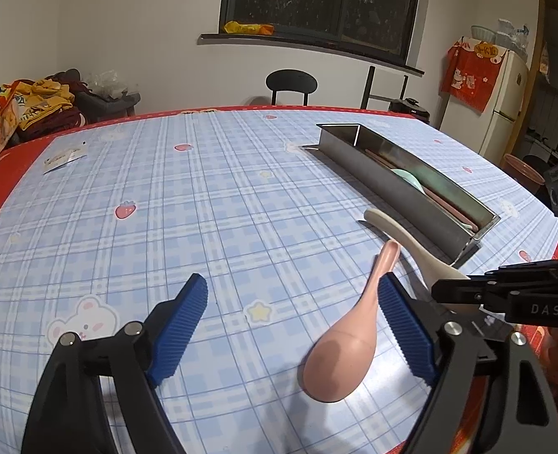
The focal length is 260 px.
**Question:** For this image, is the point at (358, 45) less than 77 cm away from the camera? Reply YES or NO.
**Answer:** NO

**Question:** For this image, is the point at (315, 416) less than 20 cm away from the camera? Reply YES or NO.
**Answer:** YES

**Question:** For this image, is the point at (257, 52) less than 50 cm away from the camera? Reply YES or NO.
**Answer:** NO

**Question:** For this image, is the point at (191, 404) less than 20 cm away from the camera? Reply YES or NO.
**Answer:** YES

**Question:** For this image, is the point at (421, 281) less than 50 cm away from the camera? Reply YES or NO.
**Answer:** YES

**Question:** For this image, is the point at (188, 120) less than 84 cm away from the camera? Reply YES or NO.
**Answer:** YES

